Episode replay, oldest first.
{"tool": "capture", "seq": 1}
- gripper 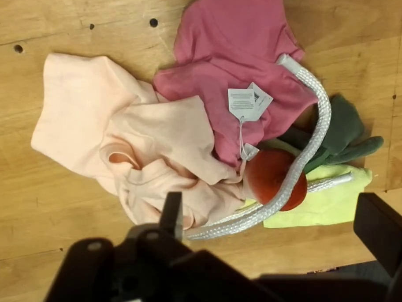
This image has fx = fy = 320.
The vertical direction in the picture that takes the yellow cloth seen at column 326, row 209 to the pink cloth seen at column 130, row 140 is up.
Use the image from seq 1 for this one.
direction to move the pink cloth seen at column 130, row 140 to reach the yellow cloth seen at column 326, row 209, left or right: right
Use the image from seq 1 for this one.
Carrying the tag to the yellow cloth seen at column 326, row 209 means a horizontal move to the right in the frame.
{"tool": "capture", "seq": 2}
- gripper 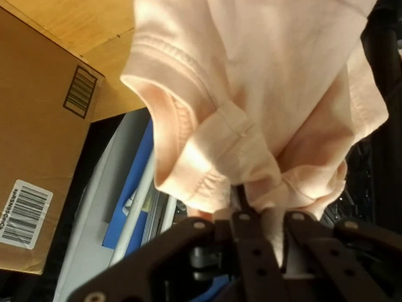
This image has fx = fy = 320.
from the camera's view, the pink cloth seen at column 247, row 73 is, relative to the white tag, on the right.
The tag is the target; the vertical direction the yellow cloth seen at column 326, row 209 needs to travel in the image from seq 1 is up.
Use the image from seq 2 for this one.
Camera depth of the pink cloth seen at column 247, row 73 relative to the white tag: closer.
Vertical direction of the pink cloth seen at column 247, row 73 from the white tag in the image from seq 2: up
